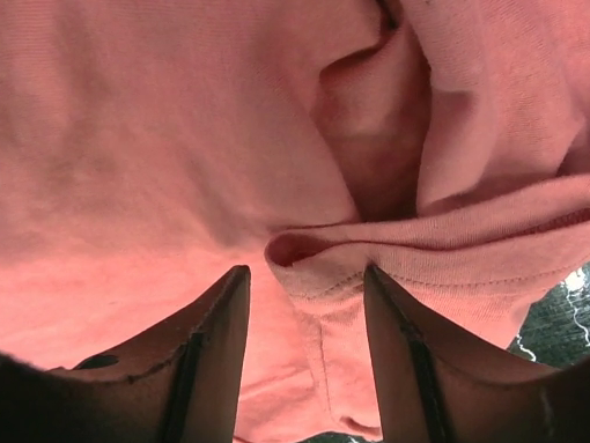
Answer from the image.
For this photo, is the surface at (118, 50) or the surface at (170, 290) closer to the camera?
surface at (118, 50)
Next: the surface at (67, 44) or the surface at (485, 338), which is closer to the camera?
surface at (67, 44)
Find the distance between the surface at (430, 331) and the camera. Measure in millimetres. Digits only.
91
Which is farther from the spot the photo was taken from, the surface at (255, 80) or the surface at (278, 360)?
surface at (278, 360)
